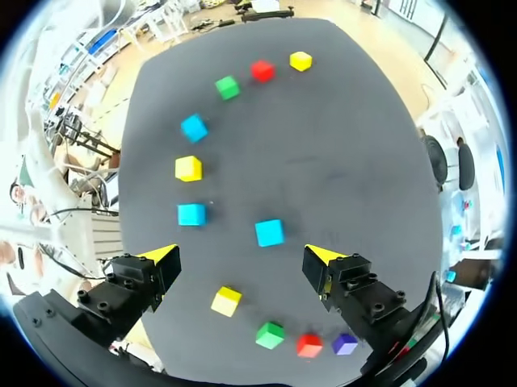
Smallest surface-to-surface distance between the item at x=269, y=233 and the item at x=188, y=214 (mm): 79
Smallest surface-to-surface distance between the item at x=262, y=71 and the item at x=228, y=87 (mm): 40
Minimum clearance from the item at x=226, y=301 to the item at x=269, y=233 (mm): 86
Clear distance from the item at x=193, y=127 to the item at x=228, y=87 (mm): 58
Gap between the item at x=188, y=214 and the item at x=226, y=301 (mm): 97
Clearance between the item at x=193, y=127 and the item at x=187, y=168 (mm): 36
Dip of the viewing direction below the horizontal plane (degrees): 80
